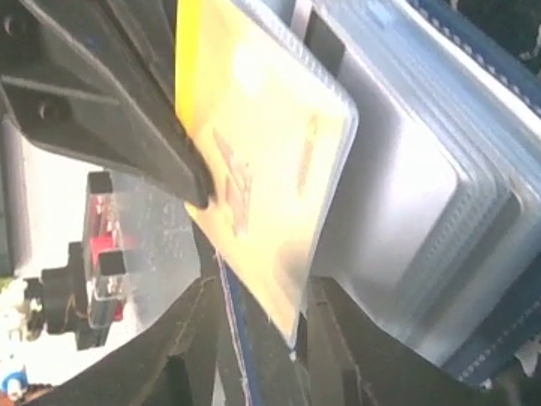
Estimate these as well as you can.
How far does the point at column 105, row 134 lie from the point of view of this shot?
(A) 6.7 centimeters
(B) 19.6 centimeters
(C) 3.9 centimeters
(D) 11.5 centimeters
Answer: B
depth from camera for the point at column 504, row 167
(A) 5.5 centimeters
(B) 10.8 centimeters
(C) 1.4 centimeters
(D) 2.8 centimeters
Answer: B
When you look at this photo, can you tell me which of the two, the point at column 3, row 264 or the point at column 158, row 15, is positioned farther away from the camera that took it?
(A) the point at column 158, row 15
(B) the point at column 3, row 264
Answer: B
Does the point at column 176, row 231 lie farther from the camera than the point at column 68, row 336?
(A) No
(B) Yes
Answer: A
